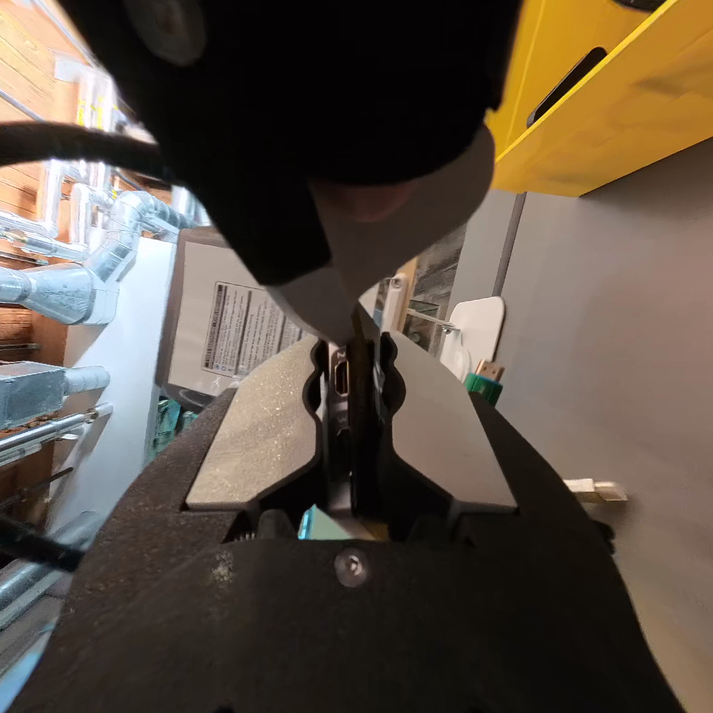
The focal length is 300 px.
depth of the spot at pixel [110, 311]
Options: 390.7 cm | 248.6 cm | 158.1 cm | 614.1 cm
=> 248.6 cm
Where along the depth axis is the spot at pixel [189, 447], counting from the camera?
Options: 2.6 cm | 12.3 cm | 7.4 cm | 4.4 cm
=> 7.4 cm
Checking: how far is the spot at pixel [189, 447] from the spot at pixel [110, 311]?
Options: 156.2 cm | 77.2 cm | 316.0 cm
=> 316.0 cm
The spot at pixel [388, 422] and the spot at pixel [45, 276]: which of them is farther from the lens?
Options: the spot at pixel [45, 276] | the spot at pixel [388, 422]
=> the spot at pixel [45, 276]
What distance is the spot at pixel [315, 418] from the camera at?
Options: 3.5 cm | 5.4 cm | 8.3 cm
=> 8.3 cm
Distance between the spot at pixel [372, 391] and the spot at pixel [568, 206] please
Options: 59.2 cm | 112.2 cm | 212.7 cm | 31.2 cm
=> 31.2 cm
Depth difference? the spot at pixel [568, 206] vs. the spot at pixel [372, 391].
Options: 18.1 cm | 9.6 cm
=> 18.1 cm
